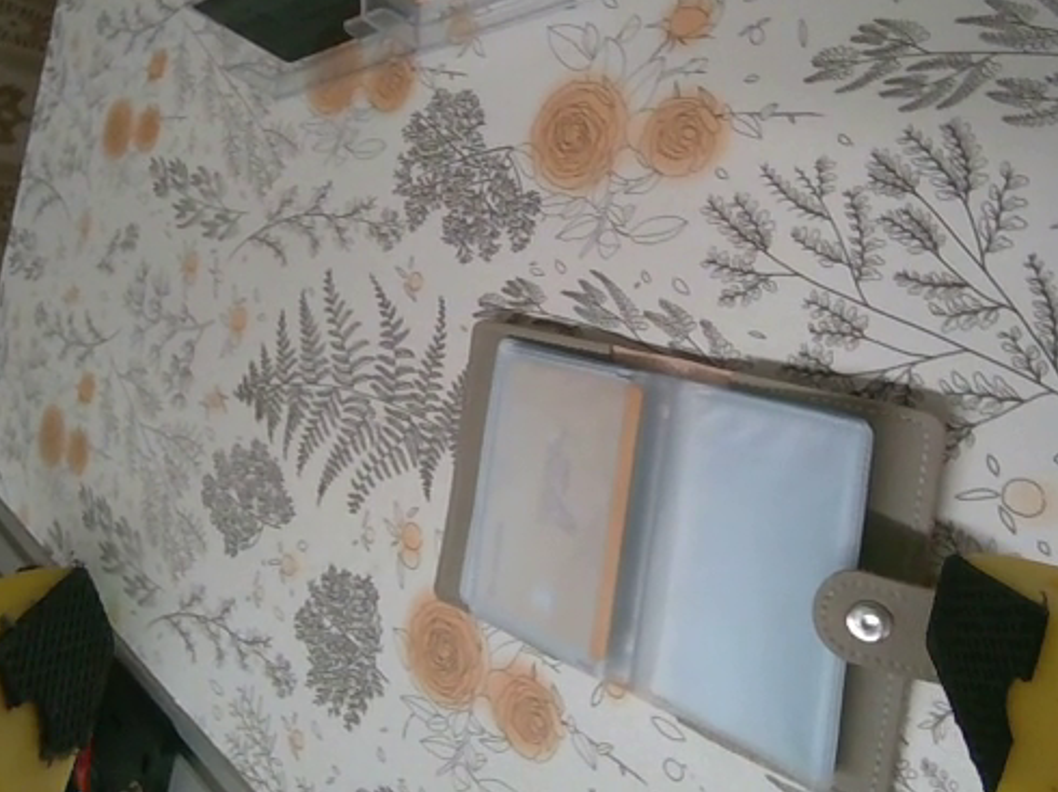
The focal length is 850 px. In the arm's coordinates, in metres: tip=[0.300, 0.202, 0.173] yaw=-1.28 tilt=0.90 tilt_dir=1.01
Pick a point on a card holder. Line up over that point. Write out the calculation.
Card holder: pixel (745, 519)
Where the gripper would land: (911, 508)
Gap right in the image ≈ -0.041 m
Gap up in the image ≈ -0.003 m
Image right, in the arm's axes = (cos(yaw), sin(yaw)) = (cos(-1.28), sin(-1.28)) = (0.287, -0.958)
Image up, in the arm's axes = (-sin(yaw), cos(yaw)) = (0.958, 0.287)
Move = gap right × image right + gap up × image up = -0.041 × (0.287, -0.958) + (-0.003) × (0.958, 0.287) = (-0.015, 0.038) m
New position = tip + move = (0.300, 0.202) + (-0.015, 0.038) = (0.285, 0.240) m
Length of the move = √((-0.015)² + 0.038²) = 0.041 m
Lined up to begin with (within 0.02 m)? 0.041 ≥ 0.02, so no
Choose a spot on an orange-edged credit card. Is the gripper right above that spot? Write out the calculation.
Orange-edged credit card: pixel (551, 499)
Where the gripper would land: (911, 508)
Gap right in the image ≈ -0.109 m
Gap up in the image ≈ 0.000 m
Image right, in the arm's axes = (cos(yaw), sin(yaw)) = (cos(-1.28), sin(-1.28)) = (0.287, -0.958)
Image up, in the arm's axes = (-sin(yaw), cos(yaw)) = (0.958, 0.287)
Move = gap right × image right + gap up × image up = -0.109 × (0.287, -0.958) + 0.000 × (0.958, 0.287) = (-0.031, 0.104) m
New position = tip + move = (0.300, 0.202) + (-0.031, 0.104) = (0.269, 0.306) m
Length of the move = √((-0.031)² + 0.104²) = 0.109 m
Lined up (within 0.02 m)? 0.109 ≥ 0.02, so no
